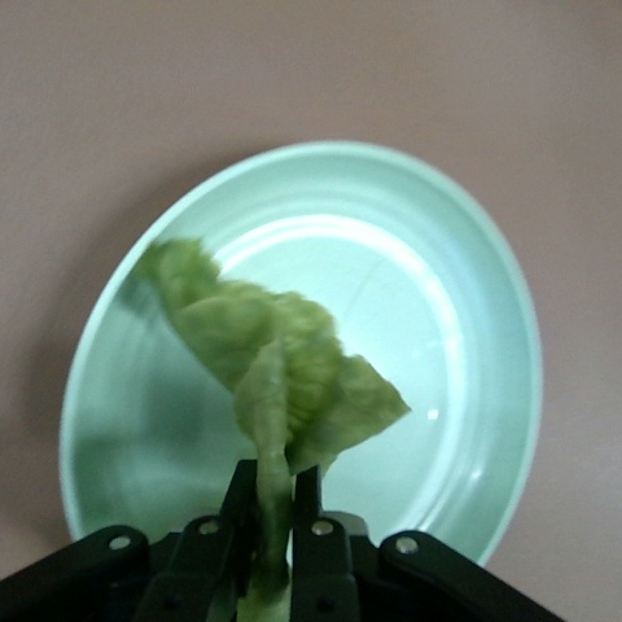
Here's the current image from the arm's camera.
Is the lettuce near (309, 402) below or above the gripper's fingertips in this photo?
Above.

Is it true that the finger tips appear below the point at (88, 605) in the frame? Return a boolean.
False.

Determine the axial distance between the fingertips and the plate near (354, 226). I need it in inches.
Around 1.6 in.

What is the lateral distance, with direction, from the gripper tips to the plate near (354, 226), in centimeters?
Right: 2.7 cm.

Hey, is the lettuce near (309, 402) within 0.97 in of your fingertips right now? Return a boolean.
False

